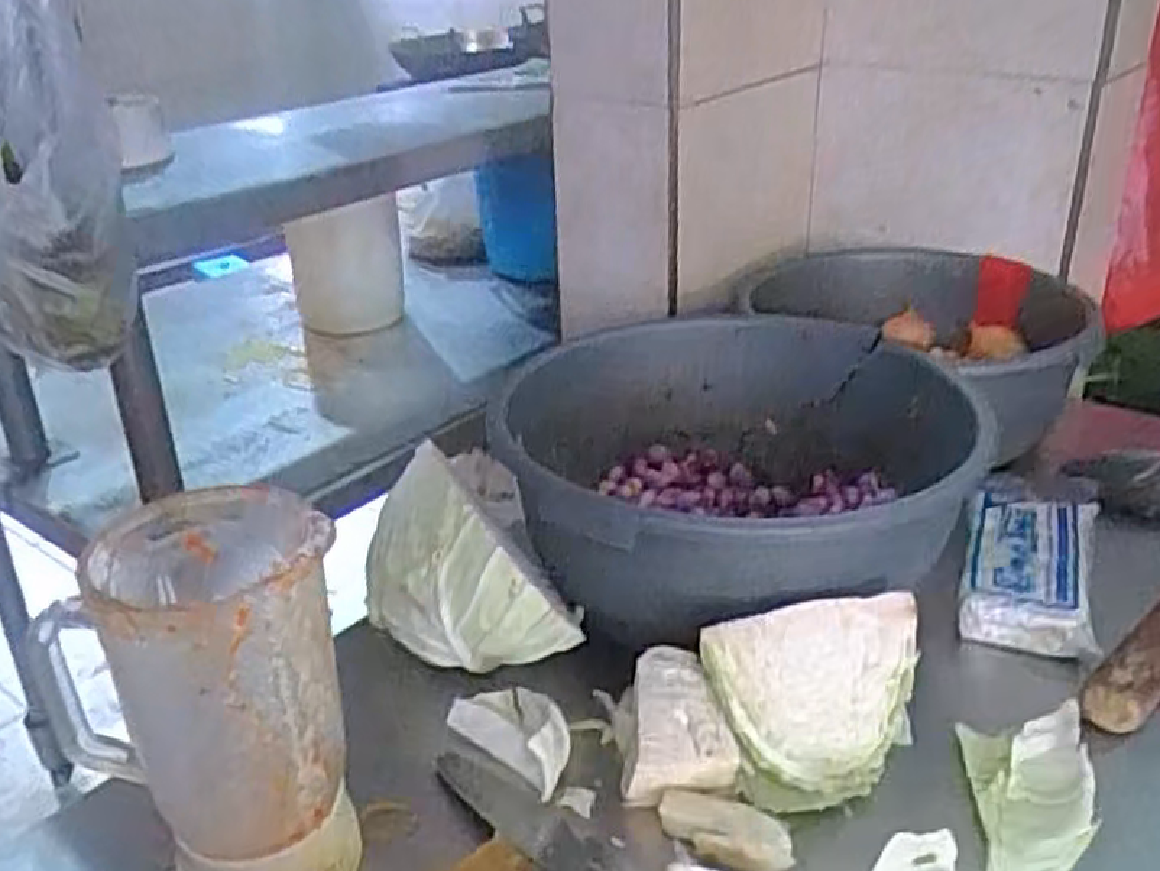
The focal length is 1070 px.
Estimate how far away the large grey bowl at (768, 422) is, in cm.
86.0
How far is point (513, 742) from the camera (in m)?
0.695
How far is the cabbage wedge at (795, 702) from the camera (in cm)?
70.3
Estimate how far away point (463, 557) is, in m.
0.728
